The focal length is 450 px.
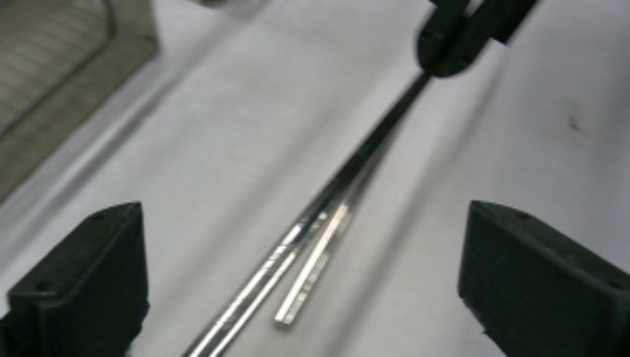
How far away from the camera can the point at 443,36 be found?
0.507 feet

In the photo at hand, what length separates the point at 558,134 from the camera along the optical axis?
0.247 meters

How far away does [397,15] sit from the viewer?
28.8cm

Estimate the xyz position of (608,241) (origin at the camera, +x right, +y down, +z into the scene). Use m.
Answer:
(0.130, 0.028, 0.214)

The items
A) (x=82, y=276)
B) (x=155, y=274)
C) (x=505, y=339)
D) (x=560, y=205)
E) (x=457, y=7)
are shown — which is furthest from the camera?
(x=560, y=205)

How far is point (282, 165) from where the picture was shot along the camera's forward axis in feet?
0.711

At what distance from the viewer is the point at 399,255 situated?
7.78 inches

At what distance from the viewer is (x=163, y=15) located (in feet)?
0.875

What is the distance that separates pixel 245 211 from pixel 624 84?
227mm

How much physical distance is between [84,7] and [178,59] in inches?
2.75

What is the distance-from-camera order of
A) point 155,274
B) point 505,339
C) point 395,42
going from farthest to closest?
point 395,42
point 155,274
point 505,339

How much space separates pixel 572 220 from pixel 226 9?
0.218m

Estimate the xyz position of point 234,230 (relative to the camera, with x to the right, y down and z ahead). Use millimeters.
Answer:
(-35, 23, 195)

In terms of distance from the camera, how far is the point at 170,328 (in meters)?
0.168

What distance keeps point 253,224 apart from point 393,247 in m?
0.062

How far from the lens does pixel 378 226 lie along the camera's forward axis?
0.205 metres

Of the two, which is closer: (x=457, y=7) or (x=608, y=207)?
(x=457, y=7)

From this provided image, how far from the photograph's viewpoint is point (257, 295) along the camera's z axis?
180 mm

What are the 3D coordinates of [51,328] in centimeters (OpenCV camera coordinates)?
(-3.7, 2.1, 5.9)

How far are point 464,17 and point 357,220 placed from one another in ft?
0.301

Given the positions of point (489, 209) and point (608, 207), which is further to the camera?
point (608, 207)

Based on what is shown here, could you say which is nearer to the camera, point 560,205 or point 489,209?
point 489,209

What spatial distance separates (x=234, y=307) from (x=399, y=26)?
0.196 metres
